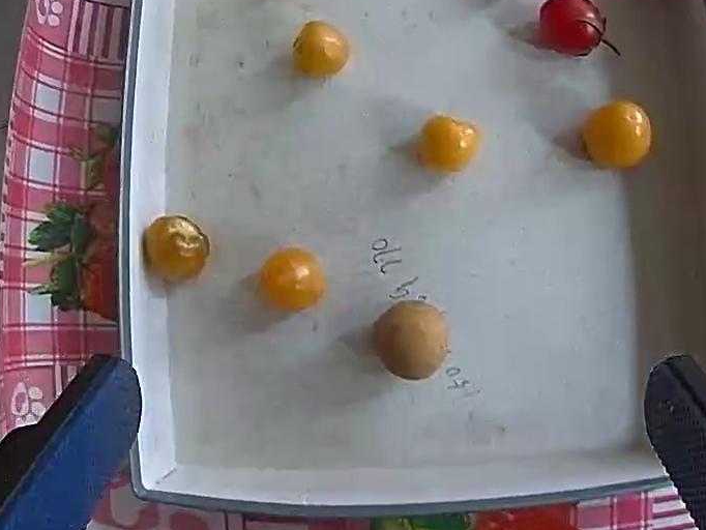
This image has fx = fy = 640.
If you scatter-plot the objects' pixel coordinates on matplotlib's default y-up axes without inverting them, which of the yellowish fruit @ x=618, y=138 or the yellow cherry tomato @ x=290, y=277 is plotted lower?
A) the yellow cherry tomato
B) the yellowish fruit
B)
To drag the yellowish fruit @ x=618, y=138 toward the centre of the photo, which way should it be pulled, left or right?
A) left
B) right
A)
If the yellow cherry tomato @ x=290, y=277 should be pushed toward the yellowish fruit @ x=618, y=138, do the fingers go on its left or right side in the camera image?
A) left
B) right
A)
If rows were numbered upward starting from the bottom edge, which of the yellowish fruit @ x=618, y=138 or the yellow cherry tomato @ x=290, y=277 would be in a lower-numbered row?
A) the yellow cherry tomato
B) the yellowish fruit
A)
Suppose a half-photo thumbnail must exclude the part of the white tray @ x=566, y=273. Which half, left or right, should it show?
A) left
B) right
A)
